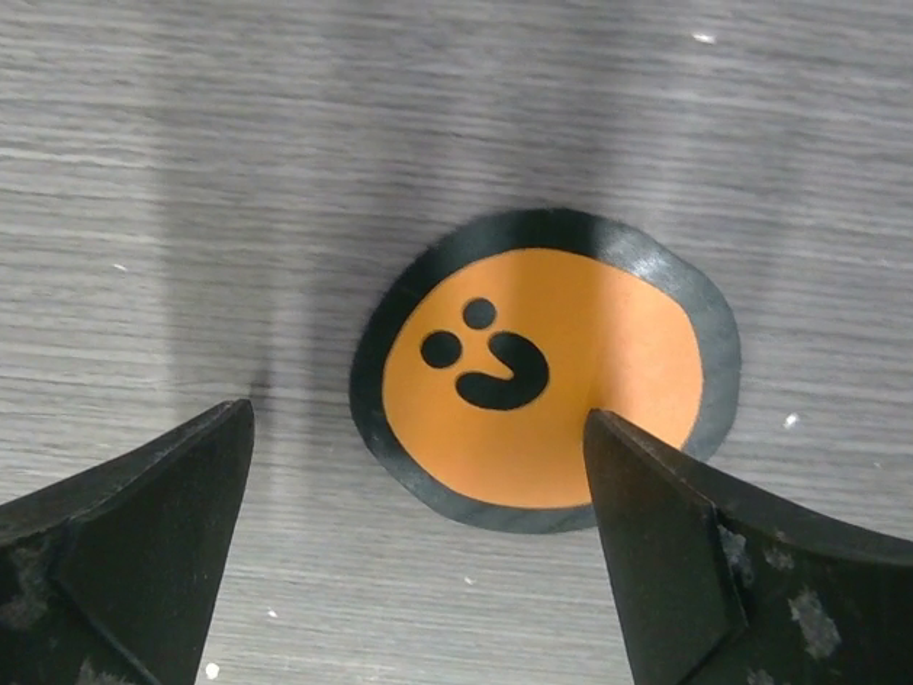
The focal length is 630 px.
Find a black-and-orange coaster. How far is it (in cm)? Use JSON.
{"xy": [546, 320], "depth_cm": 14.6}
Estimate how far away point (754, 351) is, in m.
0.148
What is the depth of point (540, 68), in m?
0.131
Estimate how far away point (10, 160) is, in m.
0.140
